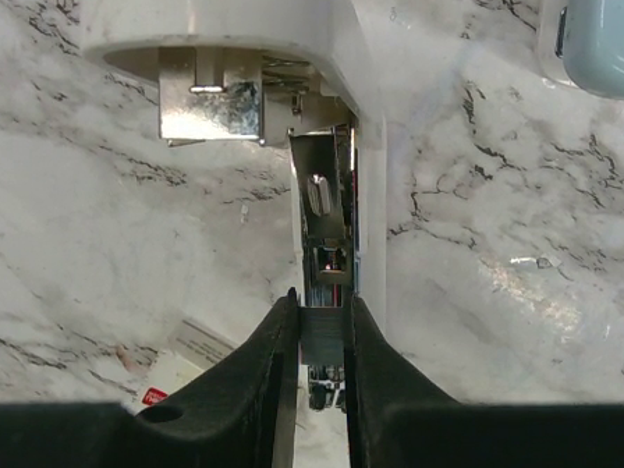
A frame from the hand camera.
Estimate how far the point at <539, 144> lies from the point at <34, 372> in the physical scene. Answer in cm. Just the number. 21.4
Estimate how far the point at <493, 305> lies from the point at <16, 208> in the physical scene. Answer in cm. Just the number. 17.4
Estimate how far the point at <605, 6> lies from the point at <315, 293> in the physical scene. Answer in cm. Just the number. 10.0
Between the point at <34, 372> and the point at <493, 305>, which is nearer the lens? point at <493, 305>
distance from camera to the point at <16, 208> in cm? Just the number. 20.4
